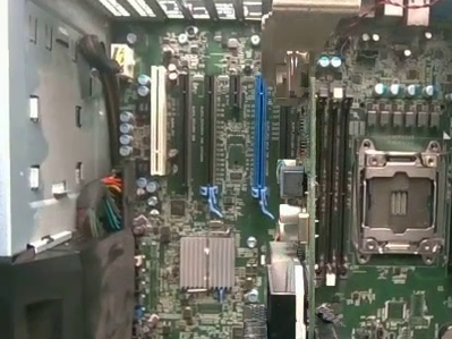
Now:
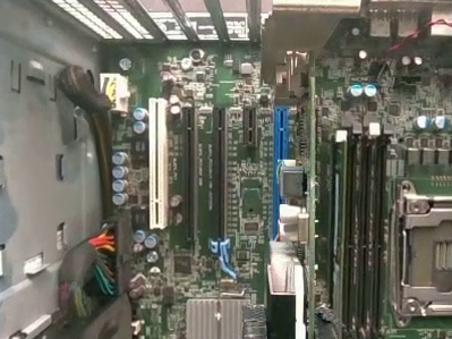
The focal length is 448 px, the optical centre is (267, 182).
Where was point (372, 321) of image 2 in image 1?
[337, 258]
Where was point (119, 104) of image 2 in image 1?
[126, 70]
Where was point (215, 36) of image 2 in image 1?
[207, 16]
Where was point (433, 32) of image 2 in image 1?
[386, 12]
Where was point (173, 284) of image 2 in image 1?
[170, 224]
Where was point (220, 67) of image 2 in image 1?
[211, 42]
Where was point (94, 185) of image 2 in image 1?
[104, 138]
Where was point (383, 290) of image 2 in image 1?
[347, 232]
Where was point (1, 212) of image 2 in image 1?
[37, 140]
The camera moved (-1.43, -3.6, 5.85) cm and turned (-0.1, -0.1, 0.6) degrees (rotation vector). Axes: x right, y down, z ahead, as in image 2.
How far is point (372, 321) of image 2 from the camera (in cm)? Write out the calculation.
Same point in image 1: (337, 258)
Lens distortion: small
With the camera's turn undone = (337, 258) rotated by (0.1, 0.1, -0.6) degrees = (339, 256)
Shift in y = 256 − 321 = -65 px
Pixels from centre = 256 − 182 = 74 px
Depth = (focal length × move down − pixels from centre × move ahead) ÷ shift = (448 × (-3.6) − 74 × 5.85) ÷ (-65) = (-1612.8 − 432.9) ÷ (-65) = -2045.7 ÷ (-65) = 31.5 cm
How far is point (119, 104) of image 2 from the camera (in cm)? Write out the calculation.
Same point in image 1: (126, 70)
Lens distortion: small
With the camera's turn undone = (126, 70) rotated by (0.1, 0.1, -0.6) degrees = (126, 71)
Shift in y = 71 − 104 = -33 px
Pixels from centre = 71 − 182 = -111 px
Depth = (focal length × move down − pixels from centre × move ahead) ÷ shift = (448 × (-3.6) − (-111) × 5.85) ÷ (-33) = (-1612.8 − (-649.35)) ÷ (-33) = -963.45 ÷ (-33) = 29.2 cm
